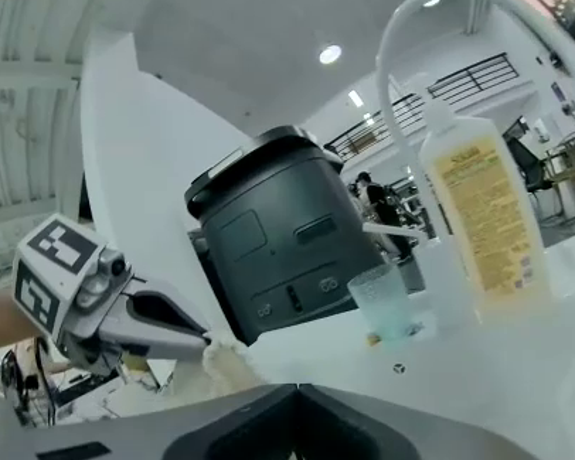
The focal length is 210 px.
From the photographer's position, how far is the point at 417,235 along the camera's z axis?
9.57 inches

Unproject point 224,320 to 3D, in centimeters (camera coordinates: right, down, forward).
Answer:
(-21.2, 28.9, 64.4)

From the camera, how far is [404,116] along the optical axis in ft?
12.260

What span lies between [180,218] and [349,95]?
192.84 inches

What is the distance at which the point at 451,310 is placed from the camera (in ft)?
0.681

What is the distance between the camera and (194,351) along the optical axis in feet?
0.550

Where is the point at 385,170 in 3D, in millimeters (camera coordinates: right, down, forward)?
(1886, -1222, 3998)

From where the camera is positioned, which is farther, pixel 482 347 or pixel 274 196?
pixel 274 196

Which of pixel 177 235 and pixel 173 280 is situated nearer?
pixel 173 280

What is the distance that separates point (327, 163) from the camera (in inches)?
26.33

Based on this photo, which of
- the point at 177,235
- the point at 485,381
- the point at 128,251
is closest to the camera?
the point at 485,381

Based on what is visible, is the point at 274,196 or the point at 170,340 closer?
the point at 170,340

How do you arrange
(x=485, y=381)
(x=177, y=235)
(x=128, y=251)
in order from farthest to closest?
1. (x=177, y=235)
2. (x=128, y=251)
3. (x=485, y=381)

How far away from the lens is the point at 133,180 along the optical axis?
2.059 ft

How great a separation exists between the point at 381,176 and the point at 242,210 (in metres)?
4.041

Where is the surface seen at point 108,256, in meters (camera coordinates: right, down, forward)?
(-0.171, 0.017, 0.173)

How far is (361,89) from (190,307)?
5.272m

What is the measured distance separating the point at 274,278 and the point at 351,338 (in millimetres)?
360

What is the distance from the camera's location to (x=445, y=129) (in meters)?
0.202

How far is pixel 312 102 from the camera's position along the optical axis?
4.561 metres

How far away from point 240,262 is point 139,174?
450mm

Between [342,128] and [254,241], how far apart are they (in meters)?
4.778

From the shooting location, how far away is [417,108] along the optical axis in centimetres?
357.9
